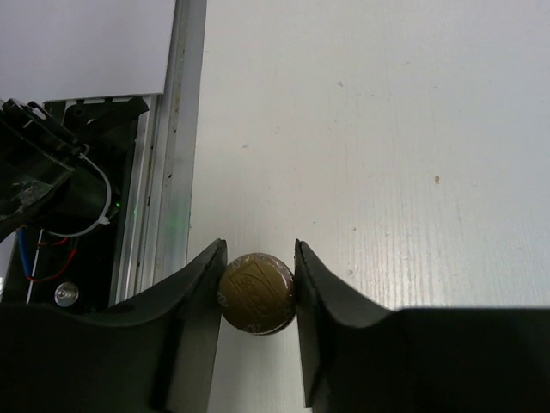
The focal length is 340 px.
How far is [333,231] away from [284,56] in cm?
17.8

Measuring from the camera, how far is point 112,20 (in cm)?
35.4

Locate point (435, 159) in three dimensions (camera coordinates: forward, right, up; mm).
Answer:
(280, 134, 43)

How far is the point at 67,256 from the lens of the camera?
282mm

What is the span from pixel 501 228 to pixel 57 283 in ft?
1.18

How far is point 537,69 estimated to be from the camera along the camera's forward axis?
0.29 m

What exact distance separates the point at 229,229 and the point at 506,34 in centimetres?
30.7

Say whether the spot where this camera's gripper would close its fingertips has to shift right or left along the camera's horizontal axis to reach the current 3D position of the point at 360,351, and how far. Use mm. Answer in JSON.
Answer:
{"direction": "right", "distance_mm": 19}

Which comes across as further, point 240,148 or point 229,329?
point 240,148

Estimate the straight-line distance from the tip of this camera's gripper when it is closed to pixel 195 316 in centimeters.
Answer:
6.2

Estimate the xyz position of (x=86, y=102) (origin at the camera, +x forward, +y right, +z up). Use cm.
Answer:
(33.2, -18.8, 10.8)

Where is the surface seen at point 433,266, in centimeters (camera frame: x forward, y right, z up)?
(25.7, 12.2, -4.2)

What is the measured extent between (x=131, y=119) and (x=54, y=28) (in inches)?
7.54

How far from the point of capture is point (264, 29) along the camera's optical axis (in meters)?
0.34

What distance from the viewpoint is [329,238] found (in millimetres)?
271

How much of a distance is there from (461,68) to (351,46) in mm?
101

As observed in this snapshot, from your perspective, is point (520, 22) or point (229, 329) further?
point (520, 22)

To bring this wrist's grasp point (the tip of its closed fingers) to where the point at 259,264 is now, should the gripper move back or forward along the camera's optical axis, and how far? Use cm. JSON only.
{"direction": "back", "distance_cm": 2.7}

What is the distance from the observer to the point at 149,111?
12.52 inches

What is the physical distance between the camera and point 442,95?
0.29 metres

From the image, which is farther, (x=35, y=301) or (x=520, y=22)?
(x=520, y=22)

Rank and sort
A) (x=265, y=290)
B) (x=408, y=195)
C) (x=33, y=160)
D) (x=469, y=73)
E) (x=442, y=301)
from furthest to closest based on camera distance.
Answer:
(x=469, y=73), (x=408, y=195), (x=442, y=301), (x=33, y=160), (x=265, y=290)

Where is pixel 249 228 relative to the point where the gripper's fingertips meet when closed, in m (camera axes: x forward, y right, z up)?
(0.131, -0.015, 0.003)

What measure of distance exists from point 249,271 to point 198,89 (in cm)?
25.6

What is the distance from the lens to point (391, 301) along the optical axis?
253 millimetres

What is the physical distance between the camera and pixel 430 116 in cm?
29.0

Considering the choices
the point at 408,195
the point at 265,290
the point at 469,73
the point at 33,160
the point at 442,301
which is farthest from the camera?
the point at 469,73
